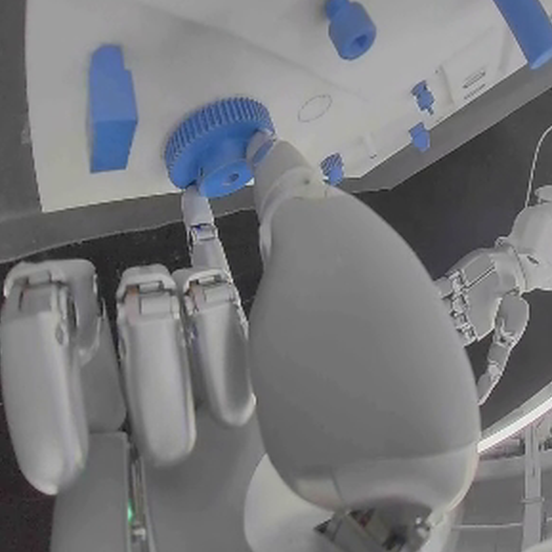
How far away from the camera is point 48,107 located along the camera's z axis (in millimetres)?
59

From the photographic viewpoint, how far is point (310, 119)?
15.5 cm

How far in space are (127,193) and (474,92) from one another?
1.100 ft

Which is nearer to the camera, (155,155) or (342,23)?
(342,23)

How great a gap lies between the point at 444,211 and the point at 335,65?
3.173ft

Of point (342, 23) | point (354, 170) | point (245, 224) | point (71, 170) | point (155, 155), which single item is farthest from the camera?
point (245, 224)

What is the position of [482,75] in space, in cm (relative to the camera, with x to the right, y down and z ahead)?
(19.7, -14.4, 16.5)

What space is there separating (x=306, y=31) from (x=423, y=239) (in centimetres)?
101.7

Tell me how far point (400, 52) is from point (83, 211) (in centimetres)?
20.4

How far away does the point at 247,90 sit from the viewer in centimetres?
10.6

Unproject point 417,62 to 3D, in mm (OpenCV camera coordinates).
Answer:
(91, -106, 126)

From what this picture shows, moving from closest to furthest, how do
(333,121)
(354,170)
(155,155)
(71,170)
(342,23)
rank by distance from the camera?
1. (342,23)
2. (71,170)
3. (155,155)
4. (333,121)
5. (354,170)

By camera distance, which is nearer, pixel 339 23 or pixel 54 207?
pixel 339 23

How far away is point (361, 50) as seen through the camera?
0.065 m

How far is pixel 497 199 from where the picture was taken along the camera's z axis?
69.6 centimetres

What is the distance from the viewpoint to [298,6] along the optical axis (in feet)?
0.195

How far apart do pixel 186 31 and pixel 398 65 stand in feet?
0.382

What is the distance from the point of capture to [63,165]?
0.088 meters

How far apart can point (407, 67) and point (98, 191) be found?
0.197 metres

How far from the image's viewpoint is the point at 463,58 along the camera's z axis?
0.131 meters

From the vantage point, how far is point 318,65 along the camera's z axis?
9.0 centimetres

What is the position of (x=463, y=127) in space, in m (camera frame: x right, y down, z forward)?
(0.360, -0.216, 0.380)

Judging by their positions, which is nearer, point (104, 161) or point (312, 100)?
point (104, 161)
